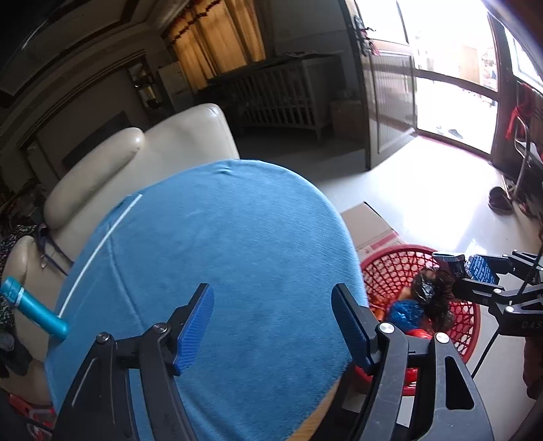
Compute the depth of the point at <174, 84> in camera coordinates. 3.017 metres
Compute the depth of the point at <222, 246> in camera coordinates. 0.335 metres
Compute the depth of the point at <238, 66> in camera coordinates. 2.270 metres
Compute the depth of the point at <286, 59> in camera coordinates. 1.273 metres
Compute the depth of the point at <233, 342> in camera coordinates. 0.218 metres
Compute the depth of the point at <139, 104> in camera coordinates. 3.022 metres
